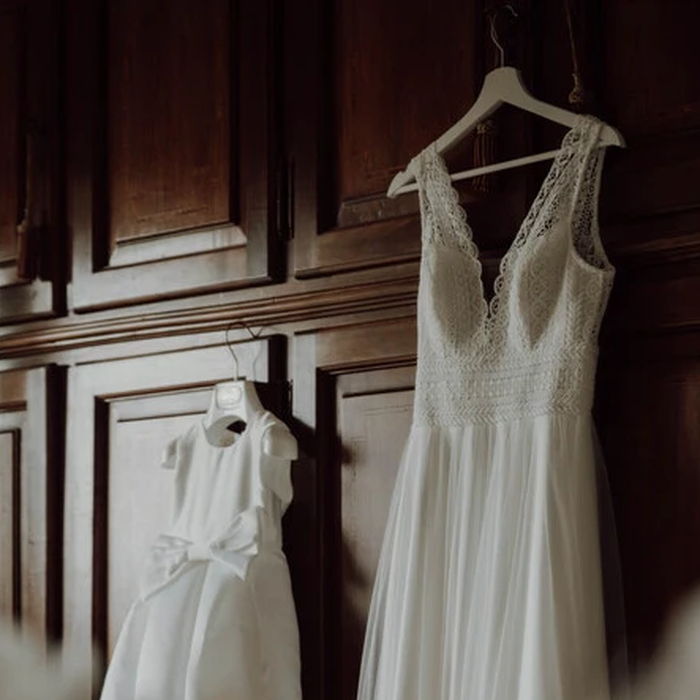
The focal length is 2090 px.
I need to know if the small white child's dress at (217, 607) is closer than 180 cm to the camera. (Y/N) N
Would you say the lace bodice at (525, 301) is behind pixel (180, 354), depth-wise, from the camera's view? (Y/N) N
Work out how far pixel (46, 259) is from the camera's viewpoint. 353.1 cm
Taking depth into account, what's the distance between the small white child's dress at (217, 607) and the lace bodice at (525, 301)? 66.9 cm
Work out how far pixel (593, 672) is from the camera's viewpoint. 273.1 cm
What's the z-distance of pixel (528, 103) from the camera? 289.9 cm
